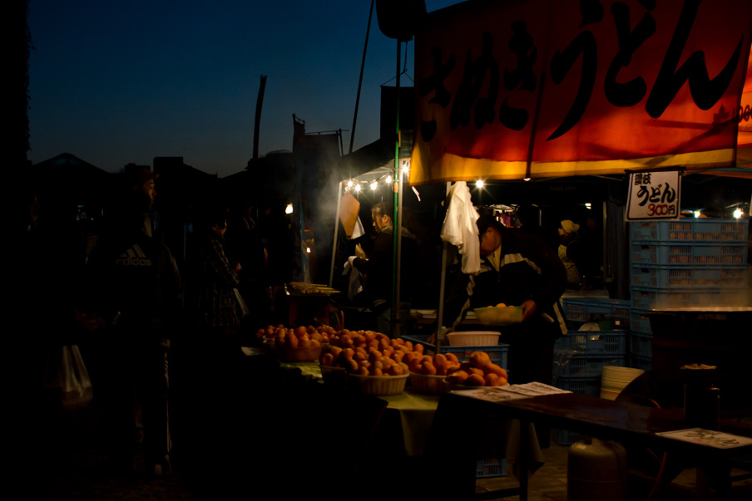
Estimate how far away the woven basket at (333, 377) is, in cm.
452.7
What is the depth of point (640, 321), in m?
7.445
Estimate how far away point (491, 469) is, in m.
5.621
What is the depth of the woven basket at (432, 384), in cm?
430.1
